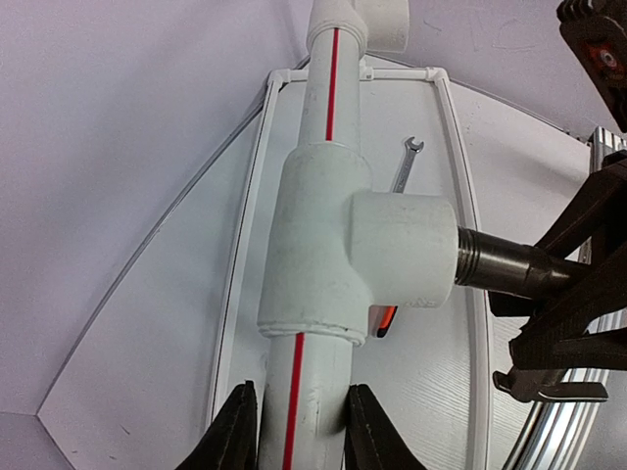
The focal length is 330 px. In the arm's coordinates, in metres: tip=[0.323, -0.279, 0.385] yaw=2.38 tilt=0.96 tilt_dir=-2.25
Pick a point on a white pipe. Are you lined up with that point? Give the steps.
White pipe: pixel (328, 88)
Where the gripper would land, going straight down: (303, 402)
Error right in the image ≈ 0.012 m
Error up in the image ≈ 0.112 m
Image right, in the arm's axes = (cos(yaw), sin(yaw)) = (cos(2.38), sin(2.38)) = (-0.724, 0.690)
Image up, in the arm's axes = (-sin(yaw), cos(yaw)) = (-0.690, -0.724)
Move = error right × image right + error up × image up = 0.012 × (-0.724, 0.690) + 0.112 × (-0.690, -0.724) = (-0.086, -0.073) m
Target = tip + move = (0.323, -0.279) + (-0.086, -0.073) = (0.237, -0.352) m
Length of the move = √((-0.086)² + (-0.073)²) = 0.113 m
Lined up (within 0.02 m)? 0.113 ≥ 0.02, so no
